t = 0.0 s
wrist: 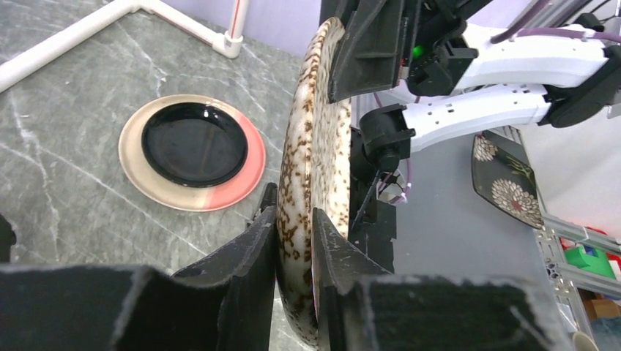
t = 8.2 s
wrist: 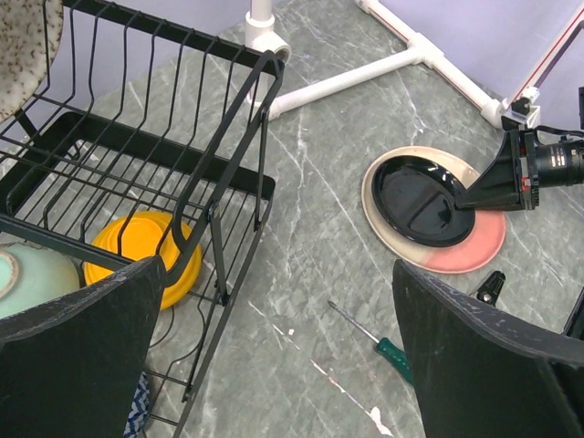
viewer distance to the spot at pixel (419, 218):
532 mm
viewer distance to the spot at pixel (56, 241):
218 mm
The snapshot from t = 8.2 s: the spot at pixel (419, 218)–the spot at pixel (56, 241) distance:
437 mm
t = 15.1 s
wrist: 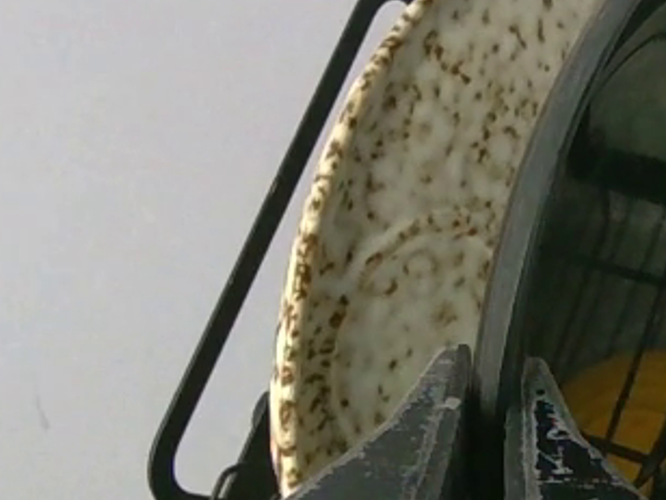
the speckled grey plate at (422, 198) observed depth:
224 mm
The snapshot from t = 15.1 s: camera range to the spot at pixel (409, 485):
92 mm
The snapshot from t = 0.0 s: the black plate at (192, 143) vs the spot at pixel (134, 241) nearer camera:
the spot at pixel (134, 241)
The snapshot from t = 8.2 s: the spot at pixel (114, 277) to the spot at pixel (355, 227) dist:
441 mm
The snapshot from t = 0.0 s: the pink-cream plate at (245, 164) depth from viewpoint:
497 mm
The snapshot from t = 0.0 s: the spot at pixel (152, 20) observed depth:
589 mm
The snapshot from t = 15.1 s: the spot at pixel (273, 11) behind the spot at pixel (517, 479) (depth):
291 mm
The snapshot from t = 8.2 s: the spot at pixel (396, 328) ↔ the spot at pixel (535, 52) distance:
538 mm
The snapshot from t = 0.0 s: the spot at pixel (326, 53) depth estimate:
181 mm
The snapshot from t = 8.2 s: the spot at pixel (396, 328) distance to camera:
472 mm
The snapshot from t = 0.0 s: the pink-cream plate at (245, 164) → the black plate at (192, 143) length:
85 mm
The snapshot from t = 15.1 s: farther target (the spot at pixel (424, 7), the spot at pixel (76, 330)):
the spot at pixel (76, 330)
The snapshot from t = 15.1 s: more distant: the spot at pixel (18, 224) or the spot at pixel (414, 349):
the spot at pixel (18, 224)
